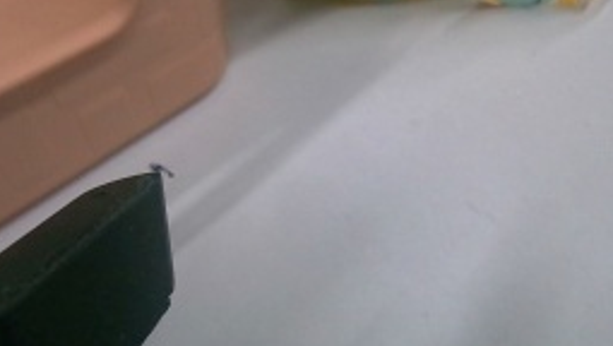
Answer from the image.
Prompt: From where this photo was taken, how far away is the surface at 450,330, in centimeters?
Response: 15.0 centimeters or so.

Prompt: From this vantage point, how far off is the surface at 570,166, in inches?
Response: 7.3 inches.

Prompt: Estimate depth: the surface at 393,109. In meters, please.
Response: Somewhere near 0.205 meters.

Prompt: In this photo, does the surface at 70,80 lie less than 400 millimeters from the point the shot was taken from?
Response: Yep

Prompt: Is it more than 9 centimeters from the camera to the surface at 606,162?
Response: Yep

